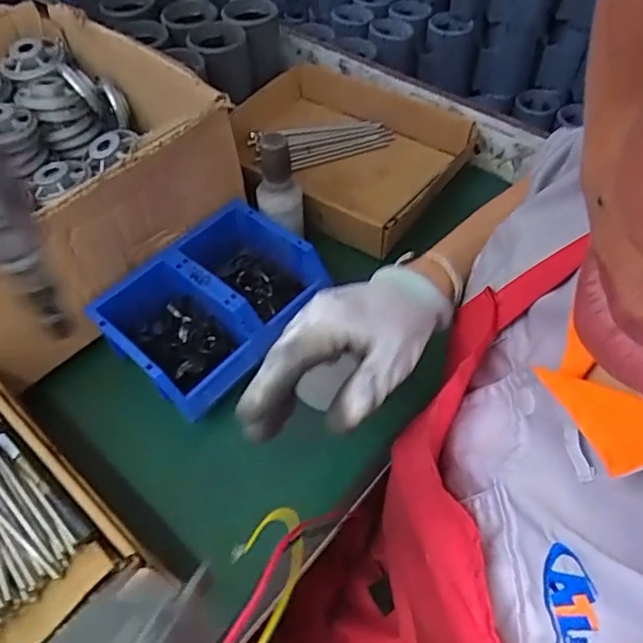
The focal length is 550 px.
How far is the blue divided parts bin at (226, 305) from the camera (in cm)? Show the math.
Endpoints: (155, 386), (306, 240)
Physical size: about 22.4 cm
Size in pixels = sqrt((306 - 155)^2 + (386 - 240)^2) = 210 px
Depth = focal length * physical size / size in pixels = 550 * 22.4 / 210 = 58.7 cm
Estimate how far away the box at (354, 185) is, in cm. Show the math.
Endpoints: (236, 106), (435, 195)
Physical size: about 29.7 cm
Size in pixels = sqrt((435 - 236)^2 + (195 - 106)^2) = 218 px
Depth = focal length * physical size / size in pixels = 550 * 29.7 / 218 = 74.9 cm
